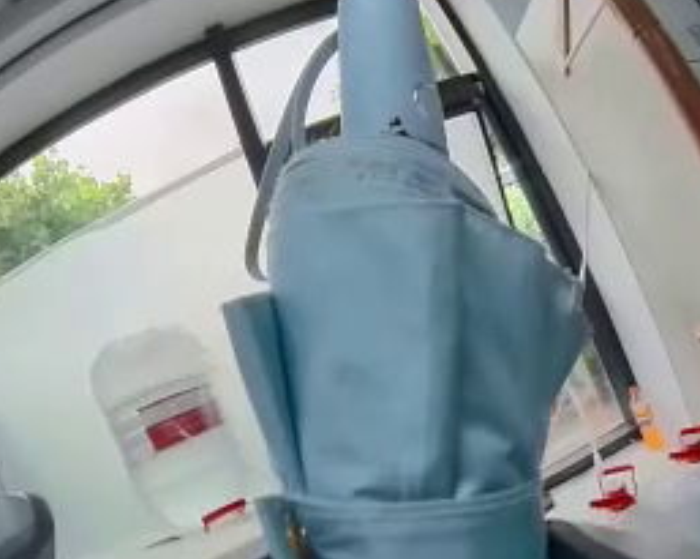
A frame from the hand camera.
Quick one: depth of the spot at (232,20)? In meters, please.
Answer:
Approx. 1.659 m.
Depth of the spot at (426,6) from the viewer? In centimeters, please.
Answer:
Approx. 170.1 cm.
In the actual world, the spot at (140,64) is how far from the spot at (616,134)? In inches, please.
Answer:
Approx. 73.8 in.
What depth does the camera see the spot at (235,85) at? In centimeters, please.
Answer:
Approx. 157.4 cm.
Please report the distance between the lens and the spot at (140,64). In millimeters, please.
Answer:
Approx. 1677 mm.
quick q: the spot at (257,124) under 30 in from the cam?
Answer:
No.
